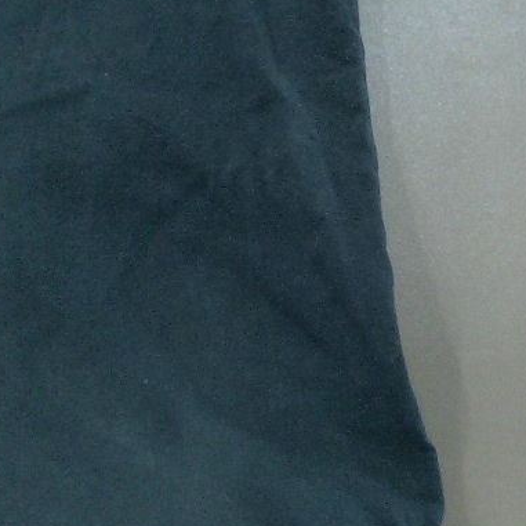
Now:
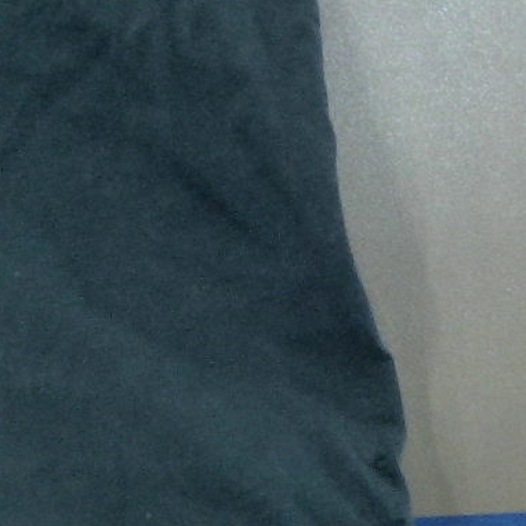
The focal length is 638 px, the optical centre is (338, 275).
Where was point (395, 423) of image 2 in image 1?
[437, 501]
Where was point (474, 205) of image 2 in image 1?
[498, 321]
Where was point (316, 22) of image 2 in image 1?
[376, 169]
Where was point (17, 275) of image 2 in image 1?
[138, 374]
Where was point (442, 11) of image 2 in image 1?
[476, 156]
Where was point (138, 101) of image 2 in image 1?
[232, 232]
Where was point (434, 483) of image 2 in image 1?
out of view
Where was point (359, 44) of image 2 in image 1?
[408, 183]
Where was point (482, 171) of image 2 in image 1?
[505, 294]
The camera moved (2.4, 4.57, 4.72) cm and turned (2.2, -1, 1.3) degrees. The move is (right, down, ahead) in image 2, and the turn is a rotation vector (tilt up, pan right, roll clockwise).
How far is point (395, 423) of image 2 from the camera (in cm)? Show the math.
Same point in image 1: (437, 501)
Lens distortion: small
Without the rotation = (437, 501) rotated by (-2.2, 1, -1.3) degrees = (455, 527)
Parallax in y = 527 - 423 = 104 px
Pixels from centre = 527 - 275 = 252 px
Depth = (focal length * move down - pixels from centre * move ahead) / parallax = (638 * 4.57 - 252 * 4.72) / 104 = (2915.66 - 1189.44) / 104 = 1726.22 / 104 = 16.6 cm
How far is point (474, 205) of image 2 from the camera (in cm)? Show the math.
Same point in image 1: (498, 321)
Lens distortion: small
Without the rotation = (498, 321) rotated by (-2.2, 1, -1.3) degrees = (512, 342)
Parallax in y = 342 - 205 = 137 px
Pixels from centre = 342 - 275 = 67 px
Depth = (focal length * move down - pixels from centre * move ahead) / parallax = (638 * 4.57 - 67 * 4.72) / 137 = (2915.66 - 316.24) / 137 = 2599.42 / 137 = 19.0 cm
